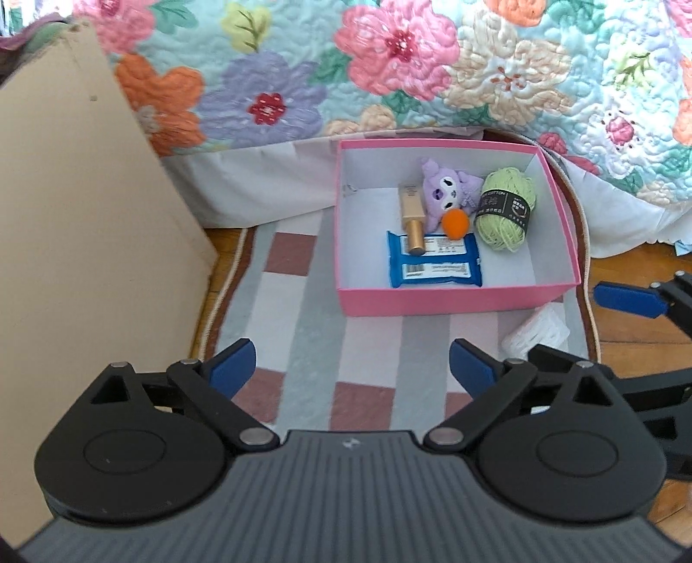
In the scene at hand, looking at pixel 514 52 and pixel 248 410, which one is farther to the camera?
pixel 248 410

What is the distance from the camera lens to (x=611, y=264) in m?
0.439

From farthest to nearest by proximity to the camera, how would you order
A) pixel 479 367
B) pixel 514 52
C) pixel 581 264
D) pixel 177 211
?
pixel 581 264 → pixel 177 211 → pixel 514 52 → pixel 479 367

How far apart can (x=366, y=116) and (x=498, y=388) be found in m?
0.411

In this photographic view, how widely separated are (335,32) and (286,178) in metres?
0.215

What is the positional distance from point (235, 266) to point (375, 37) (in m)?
0.370

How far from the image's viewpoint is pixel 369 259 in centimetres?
43.8

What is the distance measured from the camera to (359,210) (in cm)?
47.2

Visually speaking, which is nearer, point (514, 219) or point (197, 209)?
point (514, 219)

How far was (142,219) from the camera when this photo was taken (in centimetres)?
28.3

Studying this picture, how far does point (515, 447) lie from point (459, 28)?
0.358 meters

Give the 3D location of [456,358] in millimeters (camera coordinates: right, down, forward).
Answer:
(45, 39, 127)

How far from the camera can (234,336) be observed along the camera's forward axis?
1.319ft

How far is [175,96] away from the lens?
0.294 metres

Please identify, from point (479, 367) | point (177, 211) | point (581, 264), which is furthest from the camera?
point (581, 264)

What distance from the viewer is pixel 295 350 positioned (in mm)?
393

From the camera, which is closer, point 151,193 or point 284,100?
point 151,193

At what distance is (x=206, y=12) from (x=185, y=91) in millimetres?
97

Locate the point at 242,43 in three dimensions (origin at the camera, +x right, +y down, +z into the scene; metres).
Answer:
(-0.116, -0.244, 0.278)

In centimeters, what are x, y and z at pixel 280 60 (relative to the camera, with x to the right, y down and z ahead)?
(-8.0, -24.0, 31.7)

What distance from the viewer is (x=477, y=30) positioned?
24.6cm

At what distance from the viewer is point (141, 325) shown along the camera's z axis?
0.290m

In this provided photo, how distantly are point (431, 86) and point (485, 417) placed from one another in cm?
39.0
